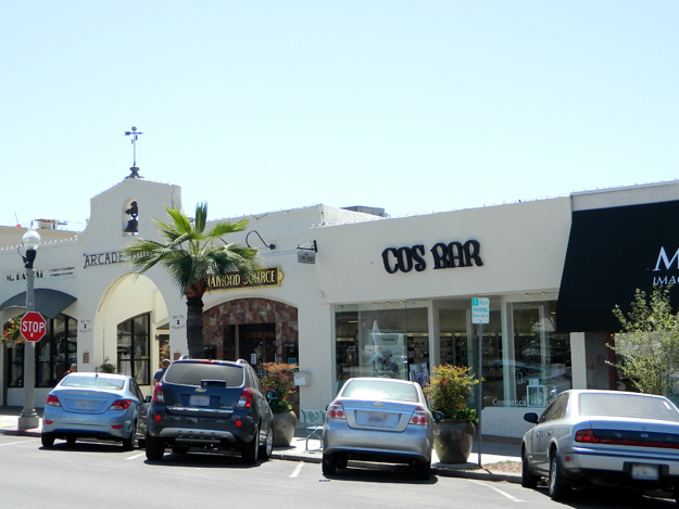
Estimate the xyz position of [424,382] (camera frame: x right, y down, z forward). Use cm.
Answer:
(200, 303, 2072)

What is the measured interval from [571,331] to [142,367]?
1658 centimetres

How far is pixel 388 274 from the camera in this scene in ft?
68.2

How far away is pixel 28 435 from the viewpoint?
797 inches

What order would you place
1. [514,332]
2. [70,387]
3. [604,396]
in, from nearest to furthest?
[604,396], [70,387], [514,332]

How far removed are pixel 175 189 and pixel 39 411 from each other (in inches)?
328

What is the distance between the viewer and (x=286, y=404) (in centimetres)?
1736

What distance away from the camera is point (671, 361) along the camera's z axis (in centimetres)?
1357

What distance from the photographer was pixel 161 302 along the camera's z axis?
2941cm

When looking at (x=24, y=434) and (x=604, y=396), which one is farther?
(x=24, y=434)

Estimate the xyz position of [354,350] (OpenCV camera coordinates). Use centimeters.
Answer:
(38, 236, 2167)

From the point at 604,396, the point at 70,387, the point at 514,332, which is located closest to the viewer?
the point at 604,396

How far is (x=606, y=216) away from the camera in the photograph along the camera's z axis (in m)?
17.2

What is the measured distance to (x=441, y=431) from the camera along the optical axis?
48.0ft

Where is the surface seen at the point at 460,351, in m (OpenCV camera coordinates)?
(2.83, 2.27, 20.59)

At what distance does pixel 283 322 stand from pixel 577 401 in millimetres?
12755

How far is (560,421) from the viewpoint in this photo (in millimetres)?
11070

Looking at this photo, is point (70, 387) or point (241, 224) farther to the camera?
point (241, 224)

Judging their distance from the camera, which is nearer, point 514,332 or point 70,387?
point 70,387

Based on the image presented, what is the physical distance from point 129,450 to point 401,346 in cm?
726

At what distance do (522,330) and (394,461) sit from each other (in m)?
7.01

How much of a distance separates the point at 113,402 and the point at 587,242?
9.56 meters

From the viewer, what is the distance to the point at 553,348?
18.6 m
